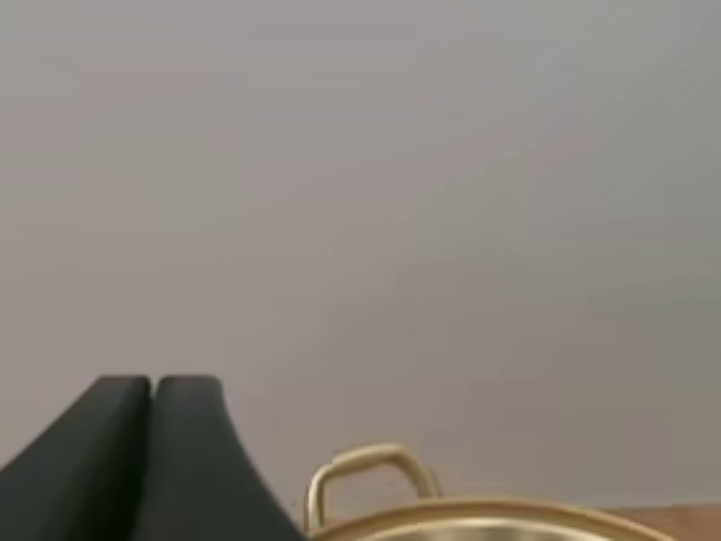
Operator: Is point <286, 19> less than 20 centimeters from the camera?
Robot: no
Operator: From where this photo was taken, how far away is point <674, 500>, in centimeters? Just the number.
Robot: 53.7
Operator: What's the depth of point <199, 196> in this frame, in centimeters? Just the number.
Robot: 46.9
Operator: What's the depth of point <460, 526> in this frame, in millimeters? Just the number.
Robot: 383
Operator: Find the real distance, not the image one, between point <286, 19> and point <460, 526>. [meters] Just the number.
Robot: 0.221
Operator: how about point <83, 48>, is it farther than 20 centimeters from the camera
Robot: yes
